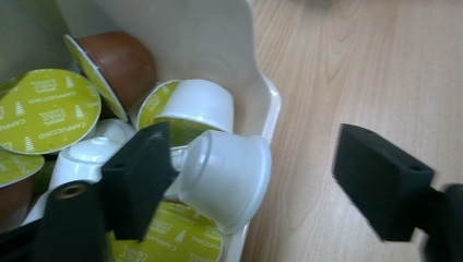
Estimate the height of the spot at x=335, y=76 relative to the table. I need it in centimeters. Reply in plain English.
Its height is 0.0 cm.
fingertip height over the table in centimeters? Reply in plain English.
The drop is 7.1 cm.
